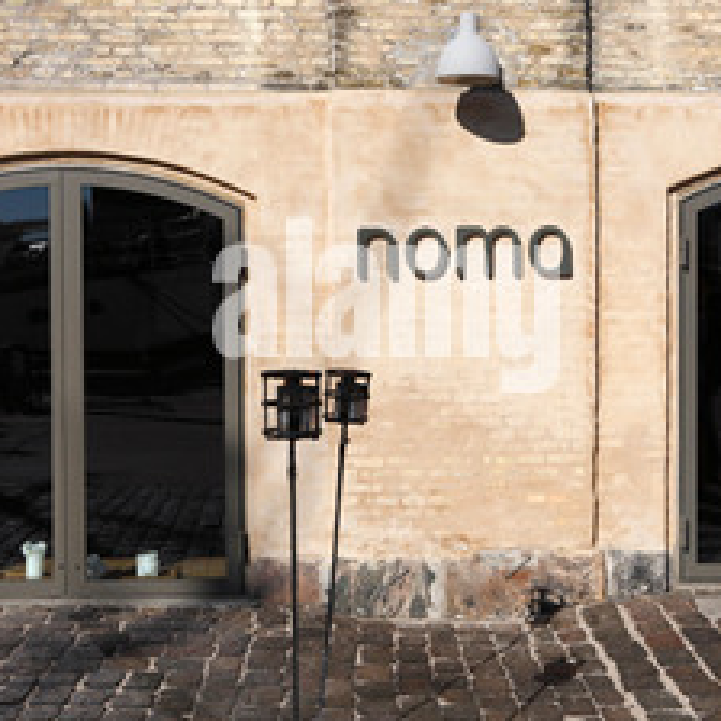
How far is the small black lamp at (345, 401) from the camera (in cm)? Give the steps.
Edge pixels: (345, 368), (345, 426)
True size ≈ 25.2 cm
Size in pixels = 426 - 368 = 58 px
Focal length ≈ 1120 px
Depth = focal length × true size / size in pixels = 1120 × 25.2 / 58 = 486.6 cm
